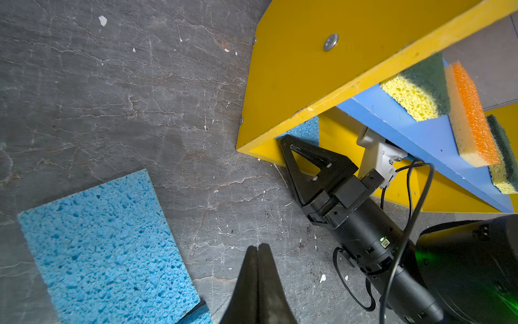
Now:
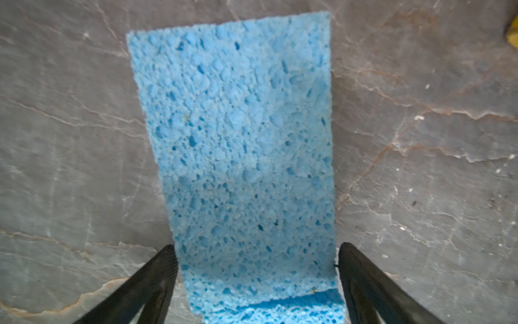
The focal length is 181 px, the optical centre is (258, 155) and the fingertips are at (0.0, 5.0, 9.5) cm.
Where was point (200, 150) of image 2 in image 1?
[81, 260]
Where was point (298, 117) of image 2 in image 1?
[143, 216]
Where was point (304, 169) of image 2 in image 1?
[155, 241]
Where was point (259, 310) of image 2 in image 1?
out of view
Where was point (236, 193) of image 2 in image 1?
[113, 273]
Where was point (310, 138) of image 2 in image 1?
[153, 224]
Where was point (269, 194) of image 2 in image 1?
[137, 264]
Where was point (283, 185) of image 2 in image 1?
[144, 255]
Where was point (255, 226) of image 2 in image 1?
[131, 289]
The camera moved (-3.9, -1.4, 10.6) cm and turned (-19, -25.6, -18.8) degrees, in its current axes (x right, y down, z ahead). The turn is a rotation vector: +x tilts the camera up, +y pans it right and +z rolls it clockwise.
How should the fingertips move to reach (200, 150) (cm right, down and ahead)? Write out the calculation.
Match in image 1: (81, 260)
Lens distortion: small
Corrected for the turn = (81, 260) rotated by (19, 25.6, 18.8) degrees = (195, 144)
Parallax in y = 144 - 150 = -6 px, too small to triangulate
Depth by eye ≈ 7.7 cm
Right of the camera = (x - centre x) * depth / focal length = (200 - 258) * 7.7 / 181 = -2.5 cm
Down from the camera = (y - centre y) * depth / focal length = (150 - 155) * 7.7 / 181 = -0.2 cm
From the fingertips = (right, down, depth) - fingertips = (-2.5, -0.2, 7.7) - (0.0, 5.0, 9.5) = (-2.5, -5.2, -1.8) cm
Would closing now pinch that exact spot? no
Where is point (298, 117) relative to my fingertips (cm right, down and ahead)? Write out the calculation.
Match in image 1: (143, 216)
Lens distortion: small
Corrected for the turn = (143, 216) rotated by (19, 25.6, 18.8) degrees = (235, 129)
Parallax in x = 235 - 298 = -63 px
Pixels from centre = 235 - 258 = -23 px
Depth = (focal length * move right - pixels from centre * move ahead) / parallax = (181 * (-3.9) - (-23) * 10.6) / (-63) = (-705.9 - (-243.8)) / (-63) = -462.1 / (-63) = 7.3 cm
Right of the camera = (x - centre x) * depth / focal length = (298 - 258) * 7.3 / 181 = 1.6 cm
Down from the camera = (y - centre y) * depth / focal length = (117 - 155) * 7.3 / 181 = -1.5 cm
From the fingertips = (right, down, depth) - fingertips = (1.6, -1.5, 7.3) - (0.0, 5.0, 9.5) = (1.6, -6.5, -2.2) cm
Would closing now pinch that exact spot? no
